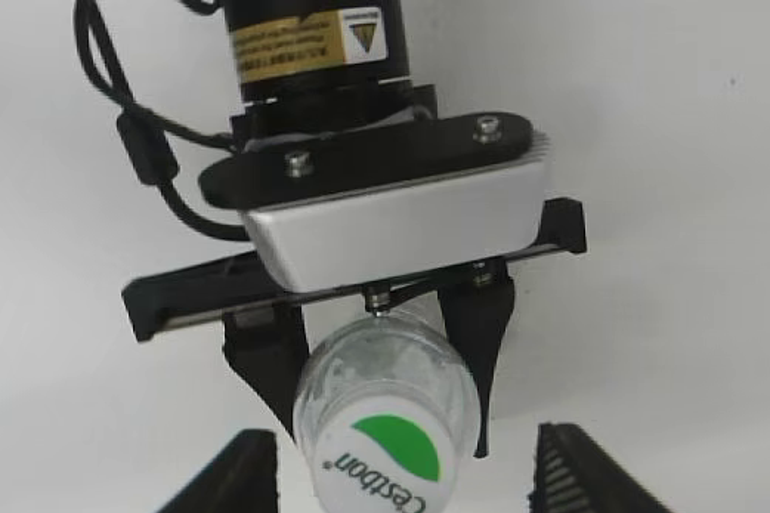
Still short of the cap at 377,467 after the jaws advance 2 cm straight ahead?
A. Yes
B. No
A
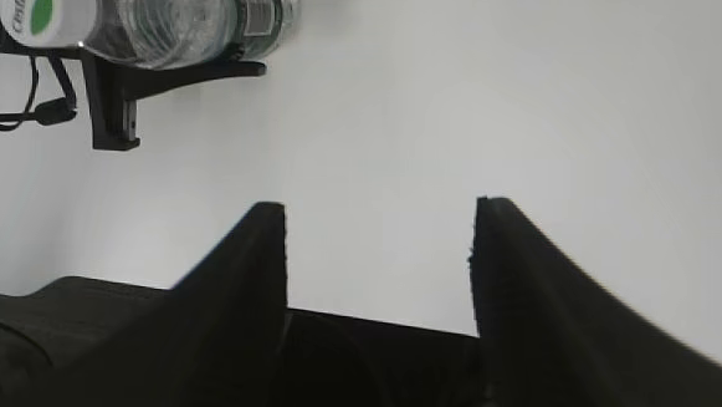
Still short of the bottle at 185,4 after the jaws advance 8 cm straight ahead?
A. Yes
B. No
A
